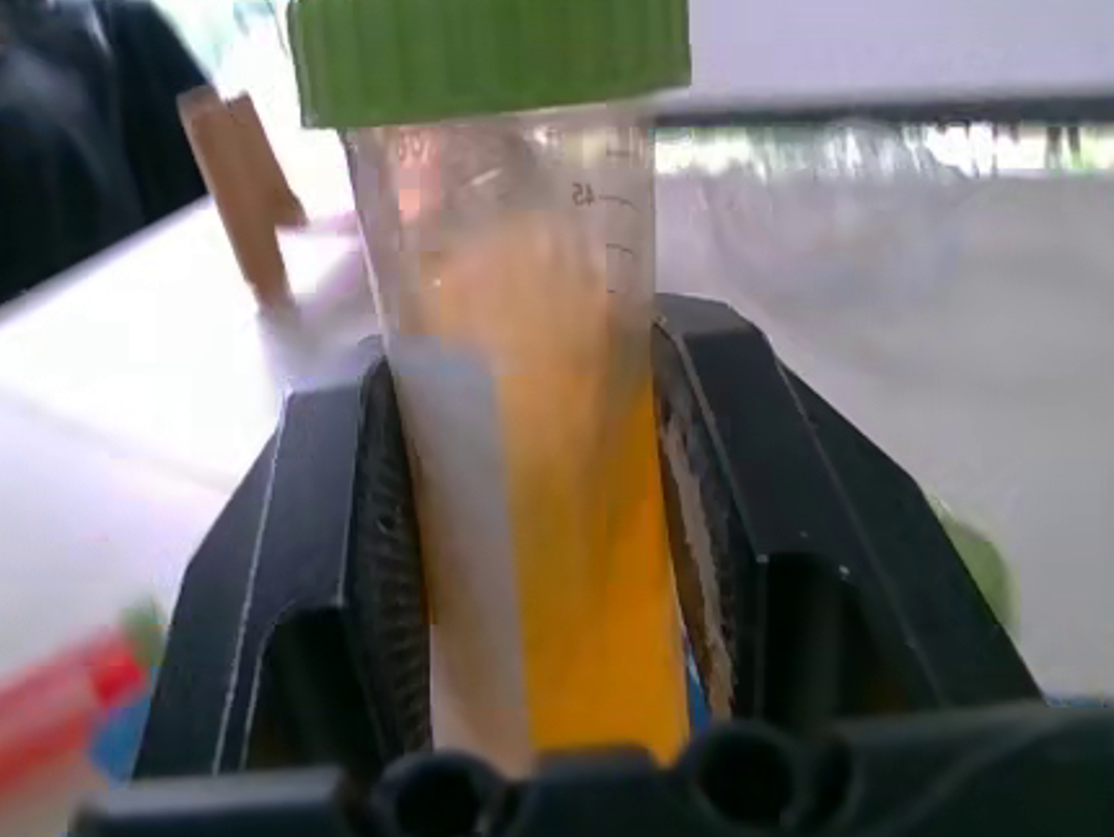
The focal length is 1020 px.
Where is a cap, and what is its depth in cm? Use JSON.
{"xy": [529, 24], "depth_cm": 7.4}
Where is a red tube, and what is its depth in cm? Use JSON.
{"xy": [34, 721], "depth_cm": 33.8}
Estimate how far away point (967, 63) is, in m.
0.627
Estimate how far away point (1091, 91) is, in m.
0.589
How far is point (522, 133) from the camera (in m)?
0.079
